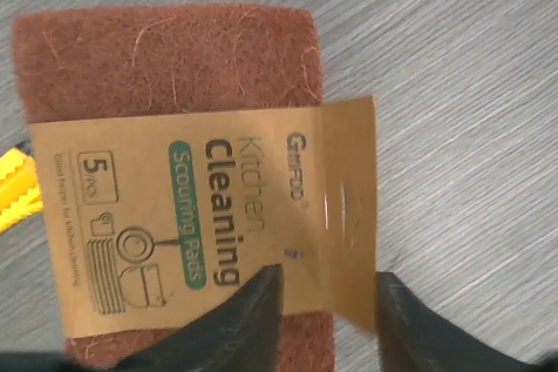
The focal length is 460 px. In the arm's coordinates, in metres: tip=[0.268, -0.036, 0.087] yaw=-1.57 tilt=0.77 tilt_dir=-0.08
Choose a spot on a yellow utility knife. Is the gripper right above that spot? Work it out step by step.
Yellow utility knife: at (2, 195)
Spot straight below the gripper: (322, 266)
Offset right in the image ≈ -0.138 m
Offset up in the image ≈ 0.025 m
Image right, in the arm's axes = (cos(yaw), sin(yaw)) = (cos(-1.57), sin(-1.57)) = (0.001, -1.000)
Image up, in the arm's axes = (-sin(yaw), cos(yaw)) = (1.000, 0.001)
Move = offset right * image right + offset up * image up = -0.138 * (0.001, -1.000) + 0.025 * (1.000, 0.001) = (0.025, 0.138) m
New position = tip + move = (0.268, -0.036) + (0.025, 0.138) = (0.293, 0.102) m
Length of the move = sqrt(0.025^2 + 0.138^2) = 0.140 m
Lined up (within 0.02 m)? 0.140 >= 0.02, so no
